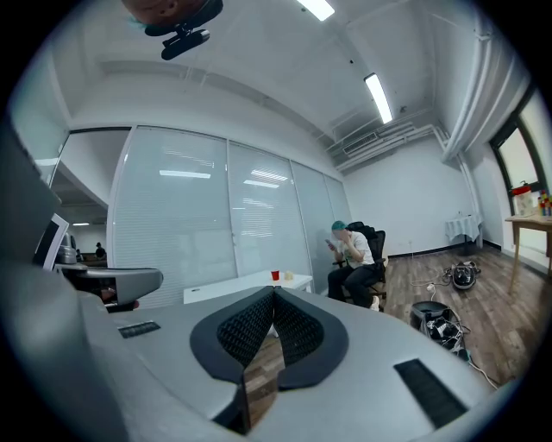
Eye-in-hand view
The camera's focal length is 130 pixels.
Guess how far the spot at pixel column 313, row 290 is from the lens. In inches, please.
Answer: 67.8 in
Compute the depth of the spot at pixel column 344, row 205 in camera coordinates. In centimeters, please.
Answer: 307.1 cm
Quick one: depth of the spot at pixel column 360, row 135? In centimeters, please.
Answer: 266.5 cm
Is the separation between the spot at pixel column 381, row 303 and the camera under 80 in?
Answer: yes
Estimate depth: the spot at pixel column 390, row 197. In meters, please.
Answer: 2.581 m
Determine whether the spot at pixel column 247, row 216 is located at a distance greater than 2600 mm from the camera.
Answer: no
